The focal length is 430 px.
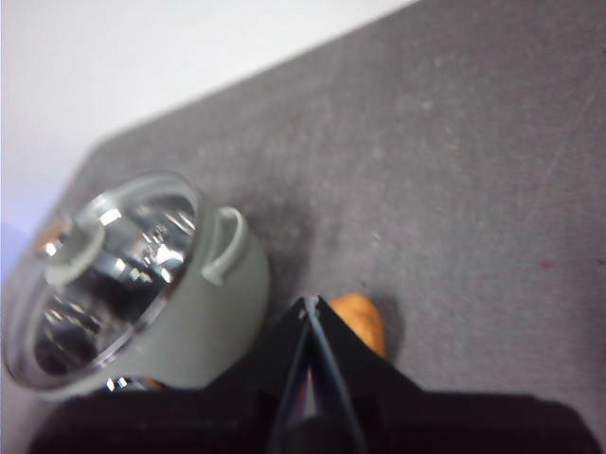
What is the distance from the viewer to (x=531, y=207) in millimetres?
379

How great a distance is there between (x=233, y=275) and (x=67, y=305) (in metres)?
0.22

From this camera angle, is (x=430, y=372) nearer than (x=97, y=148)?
Yes

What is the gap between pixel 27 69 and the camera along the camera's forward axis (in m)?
0.91

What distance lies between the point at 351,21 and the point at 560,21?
0.35 metres

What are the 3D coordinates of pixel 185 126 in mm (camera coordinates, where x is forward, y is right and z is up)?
(863, -253, 201)

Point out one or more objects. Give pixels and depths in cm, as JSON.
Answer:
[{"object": "potato", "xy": [358, 322], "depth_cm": 34.2}, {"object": "pot", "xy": [143, 284], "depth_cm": 49.7}]

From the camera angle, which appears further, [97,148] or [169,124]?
[97,148]

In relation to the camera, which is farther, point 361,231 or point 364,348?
point 361,231

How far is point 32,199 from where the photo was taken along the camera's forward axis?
1321 millimetres

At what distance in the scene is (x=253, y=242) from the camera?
45.1 centimetres

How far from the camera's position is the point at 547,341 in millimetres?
313

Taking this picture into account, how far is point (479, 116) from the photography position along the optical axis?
47.2 centimetres

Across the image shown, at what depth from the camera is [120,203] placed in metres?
0.47

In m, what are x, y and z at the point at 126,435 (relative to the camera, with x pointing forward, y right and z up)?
(0.053, -0.023, -0.026)

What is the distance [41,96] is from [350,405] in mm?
1129

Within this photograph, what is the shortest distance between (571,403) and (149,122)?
0.95 meters

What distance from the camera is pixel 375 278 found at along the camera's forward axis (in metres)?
0.42
